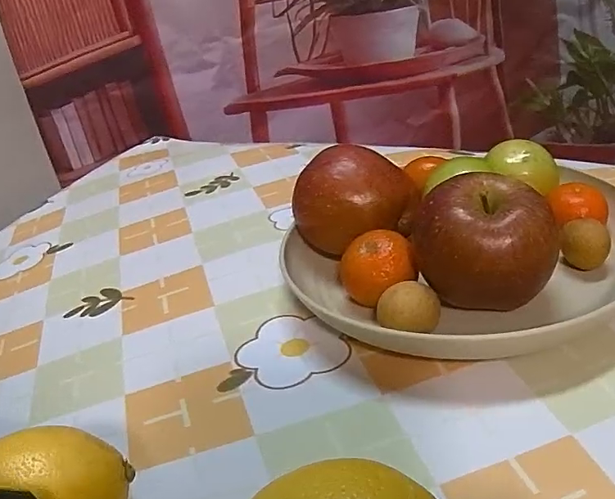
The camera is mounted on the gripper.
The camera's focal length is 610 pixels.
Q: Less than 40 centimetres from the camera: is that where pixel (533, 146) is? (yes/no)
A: yes
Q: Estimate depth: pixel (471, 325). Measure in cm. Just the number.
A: 27
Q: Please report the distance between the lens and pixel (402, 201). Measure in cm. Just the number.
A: 31
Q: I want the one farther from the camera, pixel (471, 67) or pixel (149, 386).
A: pixel (471, 67)
